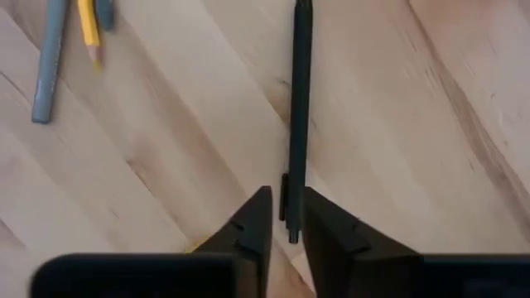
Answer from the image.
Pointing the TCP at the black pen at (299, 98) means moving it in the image up.
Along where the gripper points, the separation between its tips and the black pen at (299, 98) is 5.4 cm.
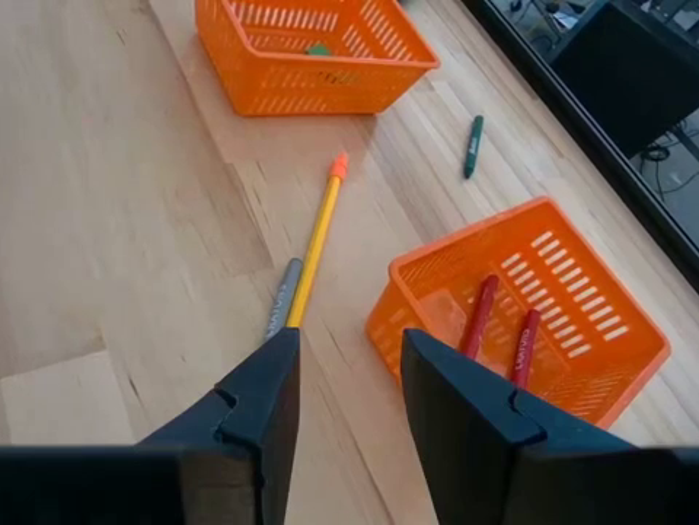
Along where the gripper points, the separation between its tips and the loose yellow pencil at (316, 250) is 16.0 cm.
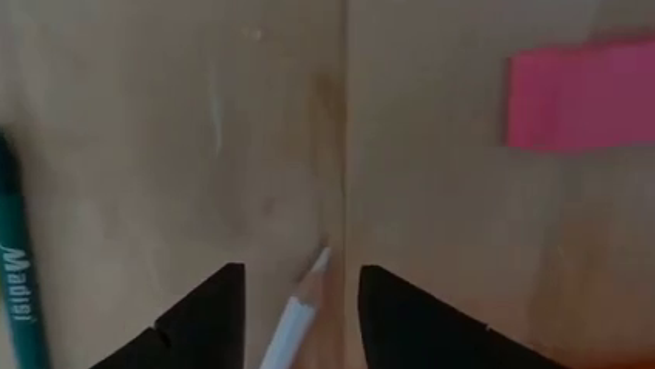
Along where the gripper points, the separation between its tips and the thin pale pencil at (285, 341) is 1.8 cm.
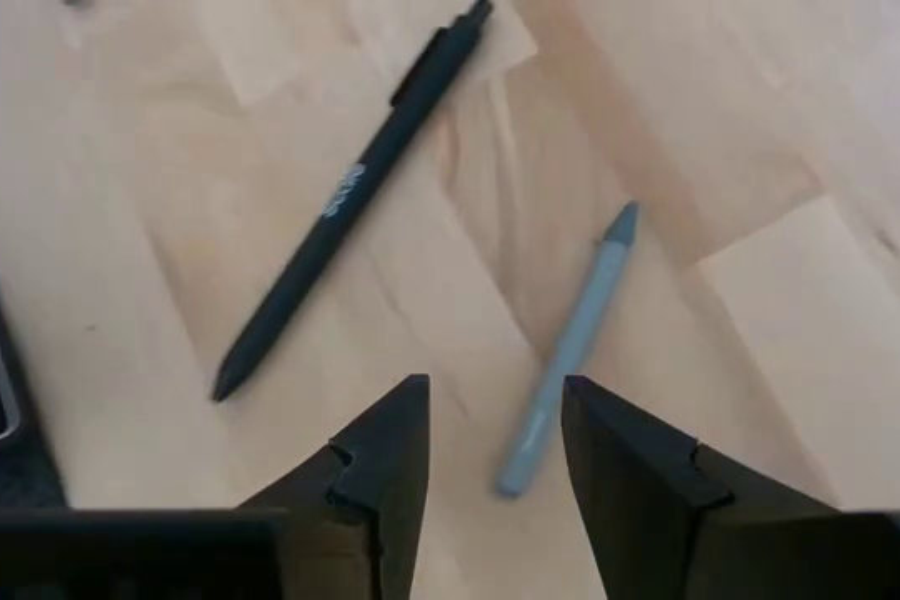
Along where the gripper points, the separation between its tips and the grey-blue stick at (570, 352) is 3.7 cm.
